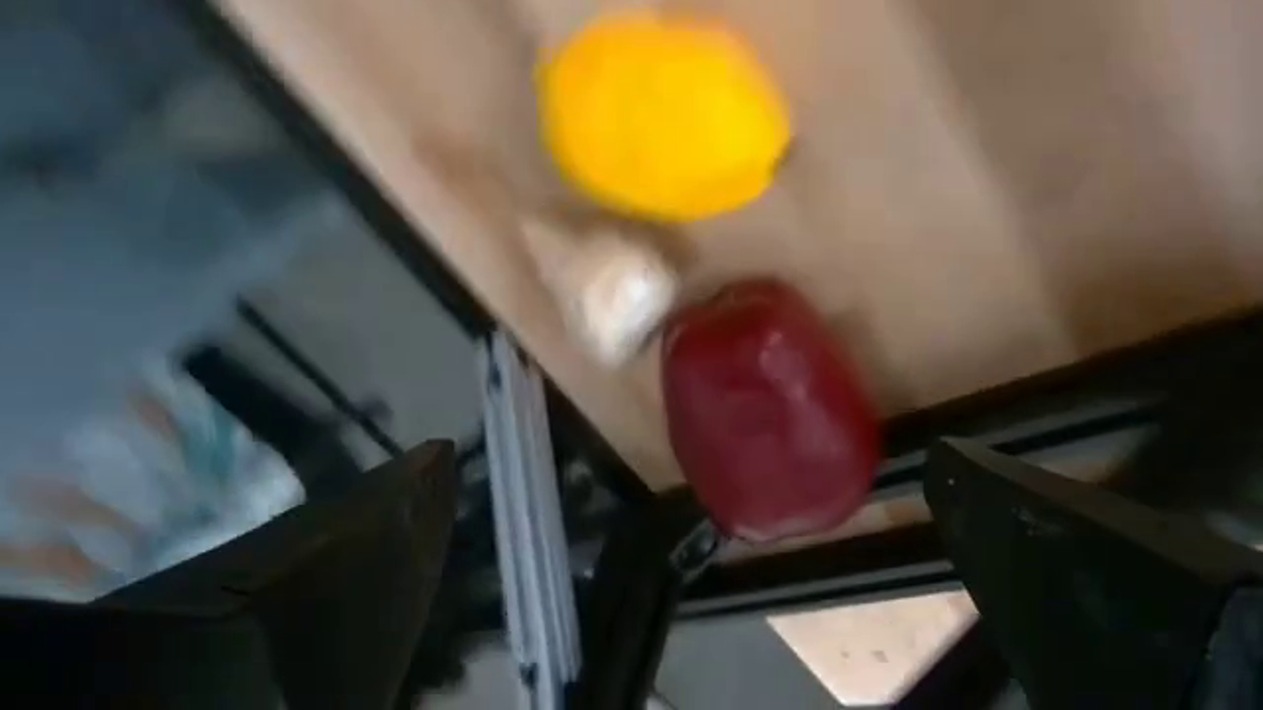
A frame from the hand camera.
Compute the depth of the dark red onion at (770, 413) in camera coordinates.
20.6 centimeters or so.

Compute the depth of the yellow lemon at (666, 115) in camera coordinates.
15.9 centimeters or so.

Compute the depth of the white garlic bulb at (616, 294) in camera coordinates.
20.8 centimeters or so.

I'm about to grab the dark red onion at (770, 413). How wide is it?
About 6.9 centimeters.

